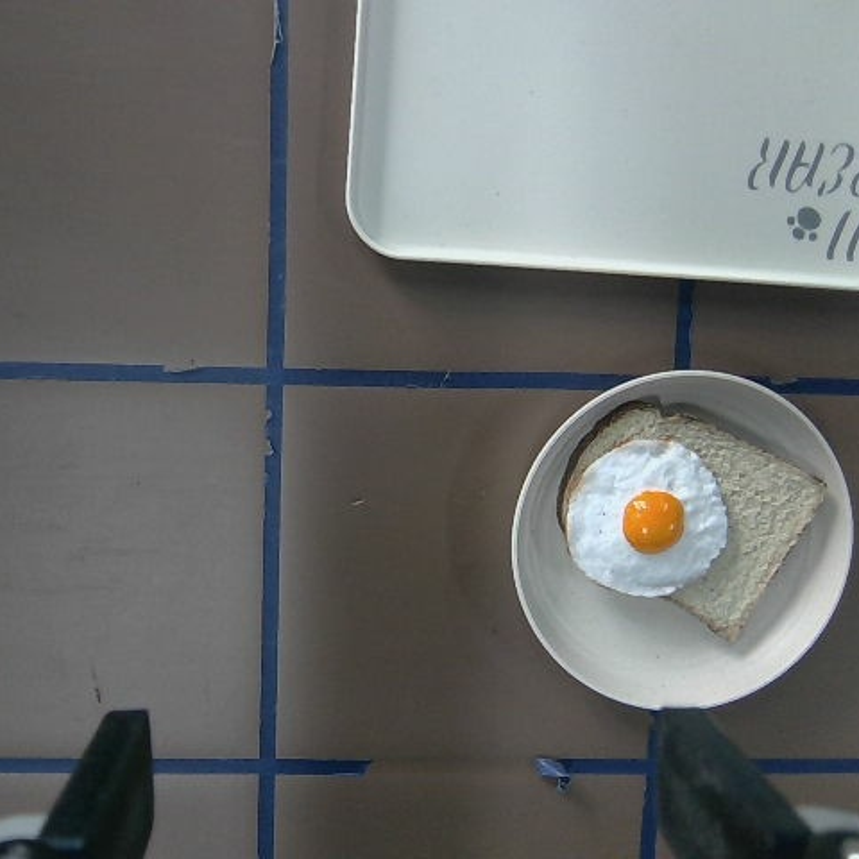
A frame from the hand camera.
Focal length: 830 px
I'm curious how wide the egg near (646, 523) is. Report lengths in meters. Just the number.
0.092
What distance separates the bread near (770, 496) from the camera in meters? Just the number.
0.480
